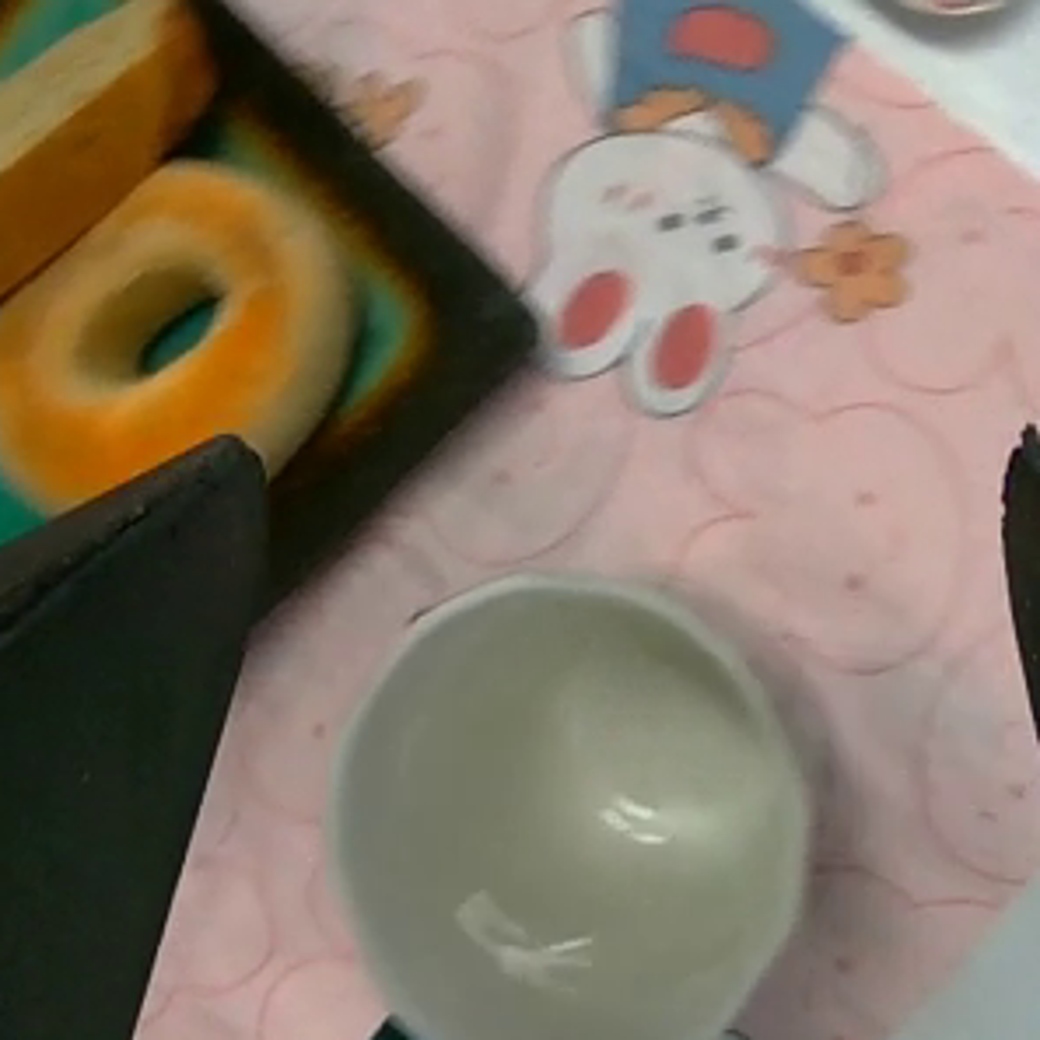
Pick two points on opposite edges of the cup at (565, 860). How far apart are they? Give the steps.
Actual size ≈ 8.1 cm
Opposite edges: (329, 855), (805, 866)
Apparent size = √((805 − 329)² + (866 − 855)²) = 476 px
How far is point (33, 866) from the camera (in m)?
0.094
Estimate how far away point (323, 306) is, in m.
0.325
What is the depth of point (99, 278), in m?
0.331
